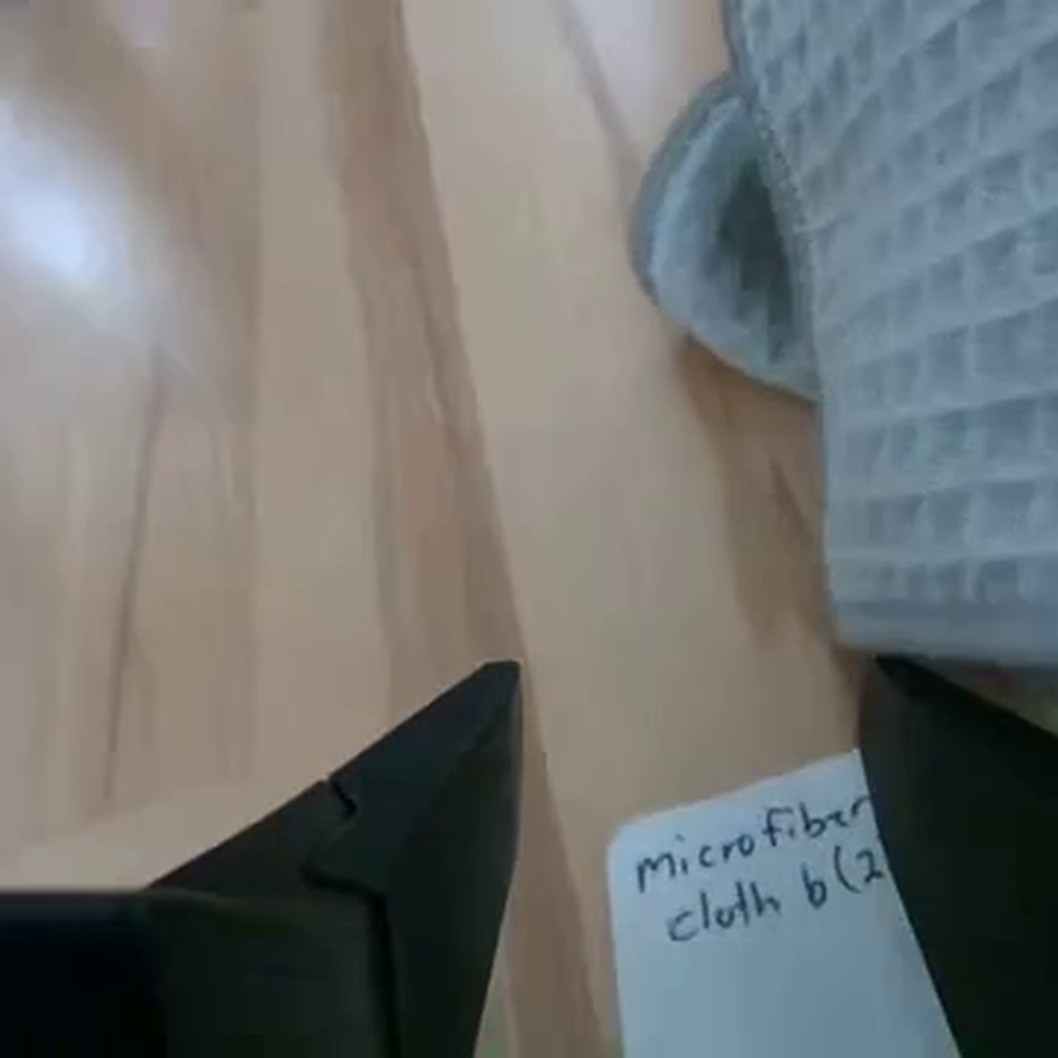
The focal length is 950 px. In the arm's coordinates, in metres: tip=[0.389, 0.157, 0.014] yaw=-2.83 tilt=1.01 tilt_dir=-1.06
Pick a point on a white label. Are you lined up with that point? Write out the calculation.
White label: pixel (786, 900)
Where the gripper would land if it went straight down: (735, 781)
Gap right in the picture ≈ 0.005 m
Gap up in the picture ≈ -0.016 m
Picture right, in the arm's axes = (cos(yaw), sin(yaw)) = (cos(-2.83), sin(-2.83)) = (-0.952, -0.307)
Picture up, in the arm's axes = (-sin(yaw), cos(yaw)) = (0.307, -0.952)
Move = gap right × picture right + gap up × picture up = 0.005 × (-0.952, -0.307) + (-0.016) × (0.307, -0.952) = (-0.010, 0.014) m
New position = tip + move = (0.389, 0.157) + (-0.010, 0.014) = (0.379, 0.171) m
Length of the move = √((-0.010)² + 0.014²) = 0.017 m
Lined up (within 0.02 m)? 0.017 < 0.02, so yes
